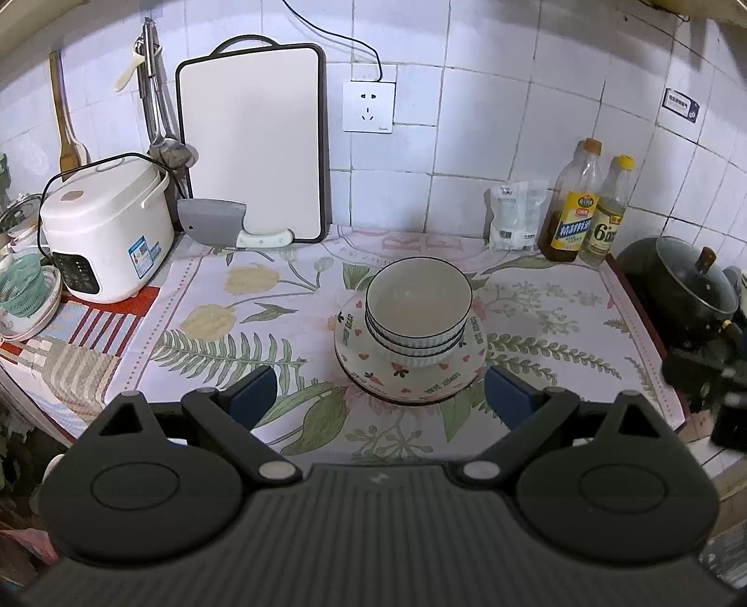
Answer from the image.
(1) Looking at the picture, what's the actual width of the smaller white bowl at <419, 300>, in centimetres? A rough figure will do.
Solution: 12
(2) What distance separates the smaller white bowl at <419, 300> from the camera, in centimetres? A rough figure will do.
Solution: 40
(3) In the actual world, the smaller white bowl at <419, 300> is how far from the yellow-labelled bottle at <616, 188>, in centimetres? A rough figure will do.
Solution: 51
